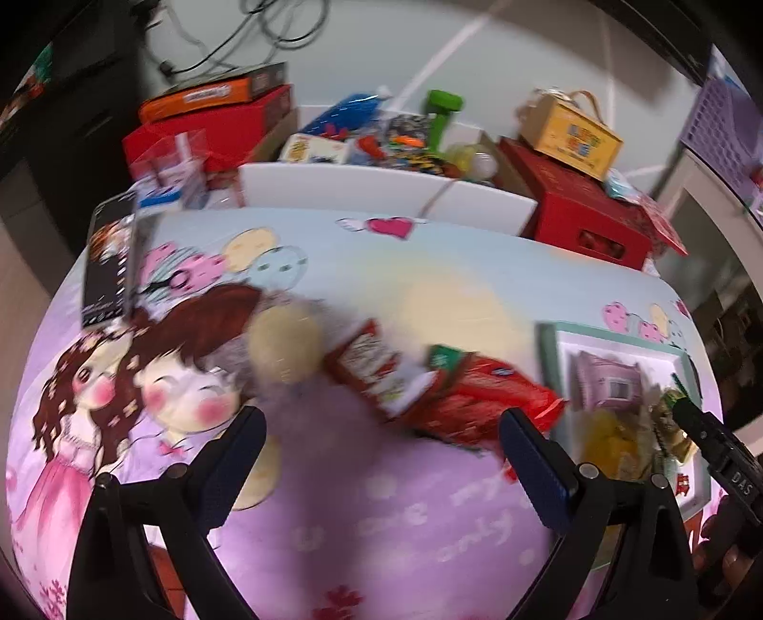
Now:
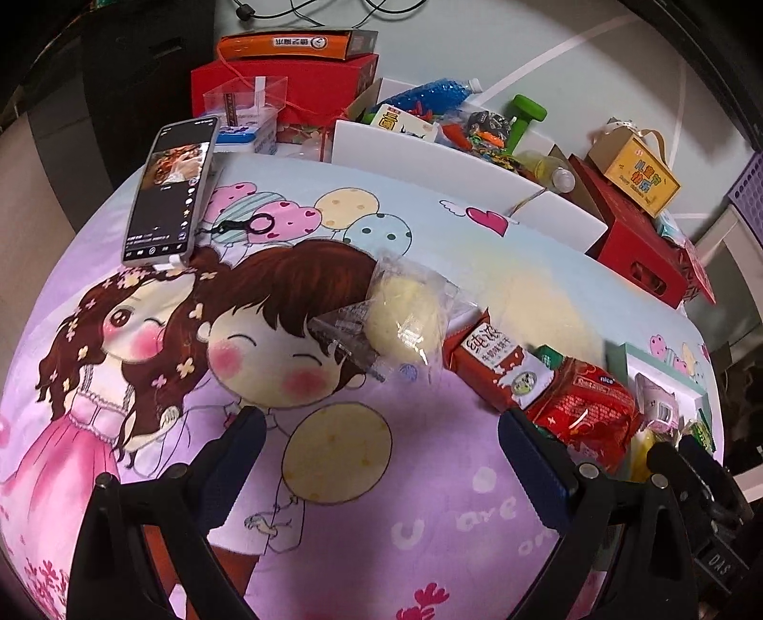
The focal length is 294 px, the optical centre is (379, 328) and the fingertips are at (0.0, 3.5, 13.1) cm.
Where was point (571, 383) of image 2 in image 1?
[459, 381]
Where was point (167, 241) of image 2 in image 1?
[111, 306]
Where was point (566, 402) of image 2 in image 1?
[452, 402]
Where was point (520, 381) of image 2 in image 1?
[390, 389]
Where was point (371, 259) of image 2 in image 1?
[262, 294]
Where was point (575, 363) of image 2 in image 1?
[471, 358]
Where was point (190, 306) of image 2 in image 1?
[128, 359]
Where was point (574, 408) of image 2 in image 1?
[462, 406]
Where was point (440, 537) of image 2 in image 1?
[341, 542]
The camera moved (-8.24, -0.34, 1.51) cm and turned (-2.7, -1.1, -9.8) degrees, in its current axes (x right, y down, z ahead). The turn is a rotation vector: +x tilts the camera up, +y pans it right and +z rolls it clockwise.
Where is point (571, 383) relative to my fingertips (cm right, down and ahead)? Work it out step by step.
Same point in image 1: (459, 381)
Lens distortion: too large to triangulate
Depth ≈ 16.7 cm
Right of the camera ≈ 13.1 cm
Down from the camera ≈ 3.8 cm
Offset = (right, down, depth) - fingertips = (13.1, 3.8, 16.7) - (0.0, 3.5, 13.1) = (13.1, 0.3, 3.6) cm
Between the fingers? no
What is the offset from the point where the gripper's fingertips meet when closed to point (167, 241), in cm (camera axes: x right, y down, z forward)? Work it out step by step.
Same point in image 1: (111, 306)
Lens distortion: too large to triangulate
Depth ≈ 18.7 cm
Right of the camera ≈ -17.5 cm
Down from the camera ≈ -7.2 cm
Offset = (right, down, depth) - fingertips = (-17.5, -7.2, 18.7) - (0.0, 3.5, 13.1) = (-17.5, -10.7, 5.6) cm
Between the fingers? no
